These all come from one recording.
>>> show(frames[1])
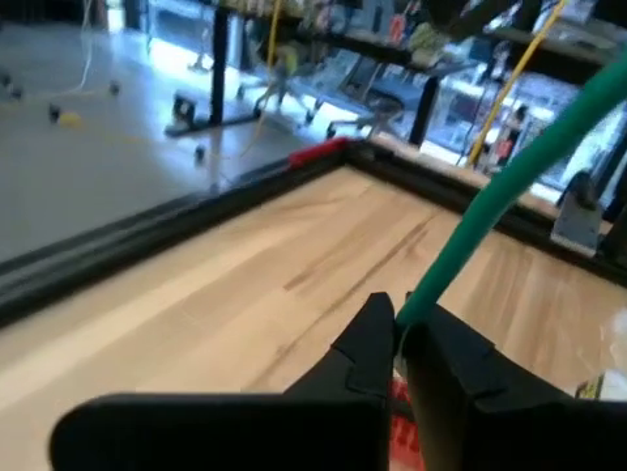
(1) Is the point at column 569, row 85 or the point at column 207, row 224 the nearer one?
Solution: Of the point at column 569, row 85 and the point at column 207, row 224, the lower depth value goes to the point at column 207, row 224.
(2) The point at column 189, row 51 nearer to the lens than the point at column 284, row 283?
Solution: No.
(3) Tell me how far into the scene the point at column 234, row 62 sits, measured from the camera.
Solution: Seen from the camera, the point at column 234, row 62 lies at a depth of 144.4 inches.
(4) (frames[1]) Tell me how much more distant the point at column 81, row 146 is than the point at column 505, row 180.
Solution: The additional distance from the camera to the point at column 81, row 146, beyond the point at column 505, row 180, is 88.7 inches.
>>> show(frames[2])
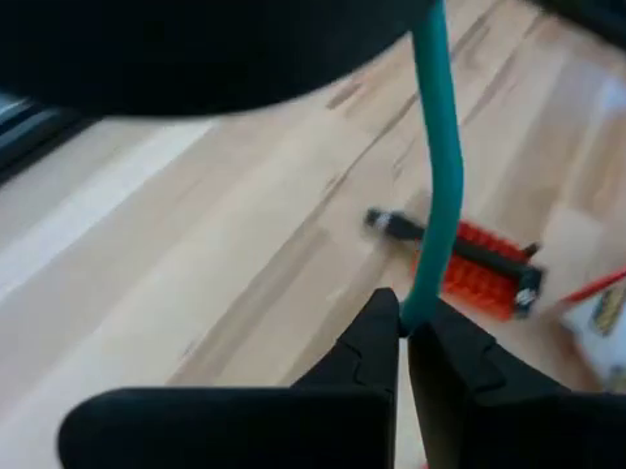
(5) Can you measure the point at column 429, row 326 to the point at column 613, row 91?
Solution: A string stretched from the point at column 429, row 326 to the point at column 613, row 91 would measure 15.9 inches.
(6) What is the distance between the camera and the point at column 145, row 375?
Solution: In this image, the depth of the point at column 145, row 375 is roughly 8.0 inches.
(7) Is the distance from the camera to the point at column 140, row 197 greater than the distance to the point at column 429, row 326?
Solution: Yes.
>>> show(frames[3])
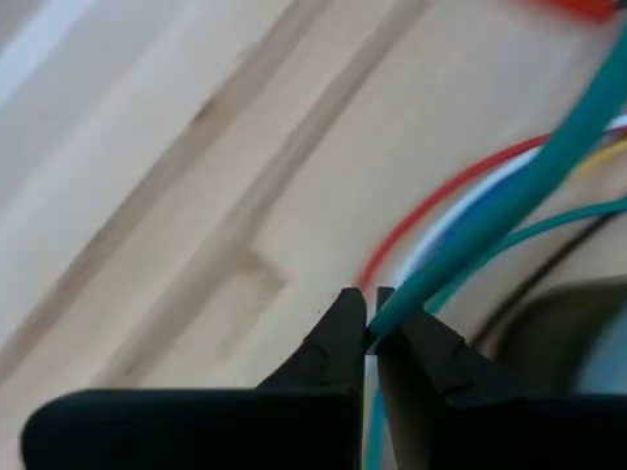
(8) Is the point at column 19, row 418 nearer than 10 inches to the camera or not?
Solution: Yes.
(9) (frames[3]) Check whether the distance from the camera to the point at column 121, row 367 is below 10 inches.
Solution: Yes.
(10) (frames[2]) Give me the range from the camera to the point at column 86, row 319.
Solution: Looking through the camera, the point at column 86, row 319 is about 8.4 inches away.
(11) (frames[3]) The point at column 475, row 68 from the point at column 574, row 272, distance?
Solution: Straight-line distance, the point at column 475, row 68 to the point at column 574, row 272: 4.1 inches.
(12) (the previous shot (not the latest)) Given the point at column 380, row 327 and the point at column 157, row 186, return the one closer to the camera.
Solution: Of the point at column 380, row 327 and the point at column 157, row 186, nearest the camera position is the point at column 380, row 327.
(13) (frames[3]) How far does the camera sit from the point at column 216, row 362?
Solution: The estimated depth of the point at column 216, row 362 from the camera is 7.4 inches.
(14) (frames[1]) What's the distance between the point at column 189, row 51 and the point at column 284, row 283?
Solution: Measured in 3D, the distance from the point at column 189, row 51 to the point at column 284, row 283 is 173.8 inches.
